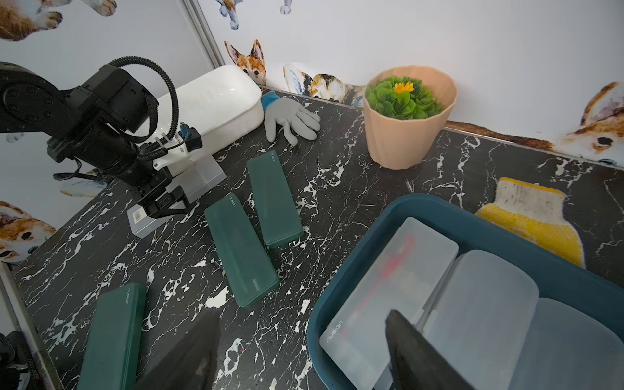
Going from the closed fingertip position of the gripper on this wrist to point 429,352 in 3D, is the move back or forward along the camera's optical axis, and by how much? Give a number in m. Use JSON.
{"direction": "back", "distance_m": 0.025}

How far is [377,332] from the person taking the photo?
0.814 ft

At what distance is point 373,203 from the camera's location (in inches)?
15.46

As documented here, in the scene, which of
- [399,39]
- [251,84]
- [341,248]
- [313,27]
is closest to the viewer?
[341,248]

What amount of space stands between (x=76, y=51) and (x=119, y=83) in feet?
1.169

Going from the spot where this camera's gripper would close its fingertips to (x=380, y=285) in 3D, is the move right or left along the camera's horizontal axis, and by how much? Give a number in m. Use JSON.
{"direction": "right", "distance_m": 0.096}

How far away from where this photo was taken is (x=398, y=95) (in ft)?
1.102

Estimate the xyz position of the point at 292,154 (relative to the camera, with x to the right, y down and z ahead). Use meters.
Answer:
(-0.024, -0.091, 0.497)

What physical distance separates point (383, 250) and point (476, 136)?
35.9 centimetres

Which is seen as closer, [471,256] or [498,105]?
[471,256]

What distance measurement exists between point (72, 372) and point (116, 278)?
0.137m

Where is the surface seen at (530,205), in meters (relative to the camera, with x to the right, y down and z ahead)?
(0.340, 0.012, 0.325)

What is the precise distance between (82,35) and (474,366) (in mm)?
862

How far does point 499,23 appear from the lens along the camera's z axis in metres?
0.336

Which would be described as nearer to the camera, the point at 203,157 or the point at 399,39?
the point at 399,39

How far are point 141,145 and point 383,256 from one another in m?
0.397

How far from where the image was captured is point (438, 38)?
0.390m

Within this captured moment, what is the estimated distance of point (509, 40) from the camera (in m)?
0.341

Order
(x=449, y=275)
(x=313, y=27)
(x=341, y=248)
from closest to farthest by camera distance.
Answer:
(x=449, y=275) → (x=341, y=248) → (x=313, y=27)

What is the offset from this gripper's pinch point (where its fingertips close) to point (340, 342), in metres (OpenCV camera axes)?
(0.042, 0.104, 0.154)

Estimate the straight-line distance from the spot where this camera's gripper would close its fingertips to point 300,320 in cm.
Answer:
25.3

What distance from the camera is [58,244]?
19.36 inches

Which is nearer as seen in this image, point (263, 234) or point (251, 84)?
point (263, 234)

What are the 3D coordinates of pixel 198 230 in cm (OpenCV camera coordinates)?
(-21.0, 6.2, 43.9)

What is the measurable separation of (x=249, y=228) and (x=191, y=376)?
1.064 feet

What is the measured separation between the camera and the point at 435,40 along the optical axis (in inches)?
15.55

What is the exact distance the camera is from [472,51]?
14.76 inches
